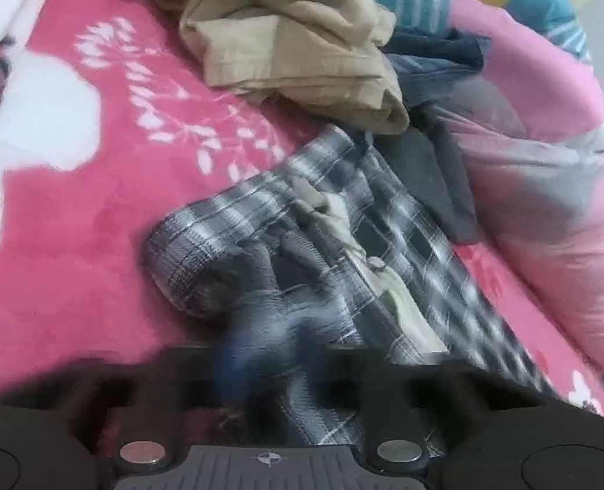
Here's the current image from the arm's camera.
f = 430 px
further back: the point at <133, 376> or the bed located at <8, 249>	the bed located at <8, 249>
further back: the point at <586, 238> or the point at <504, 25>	the point at <586, 238>
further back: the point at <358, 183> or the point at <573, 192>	the point at <573, 192>
